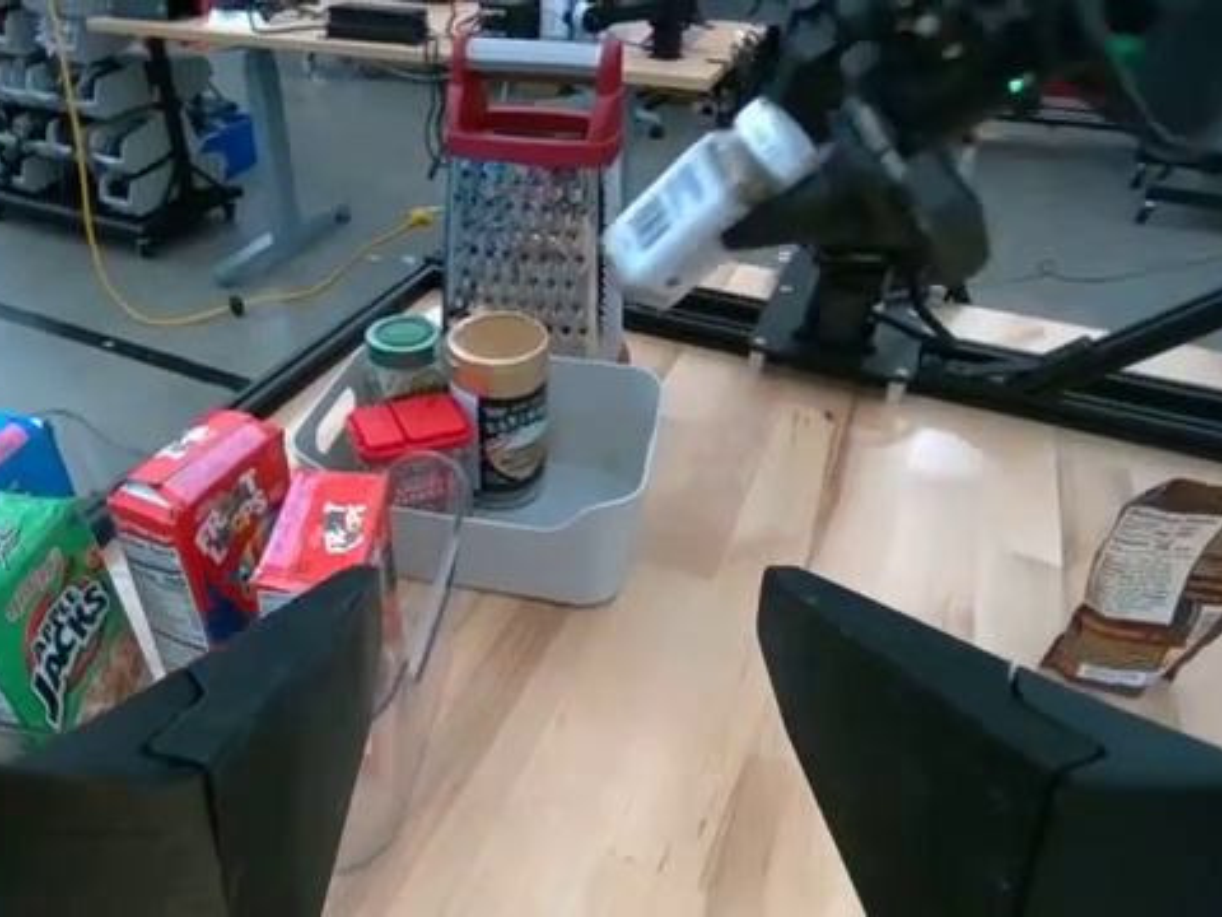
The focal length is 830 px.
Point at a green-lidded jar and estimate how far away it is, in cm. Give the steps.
Location: (400, 340)
Endpoints: (368, 361), (438, 351)
Size in the image = sqrt((438 - 368)^2 + (361 - 351)^2) = 71 px
Real size: about 4.2 cm
Distance from the camera = focal length * real size / size in the image = 830 * 4.2 / 71 = 49.1 cm
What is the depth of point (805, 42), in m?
0.39
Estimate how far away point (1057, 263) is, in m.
3.01
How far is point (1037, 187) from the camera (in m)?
3.62
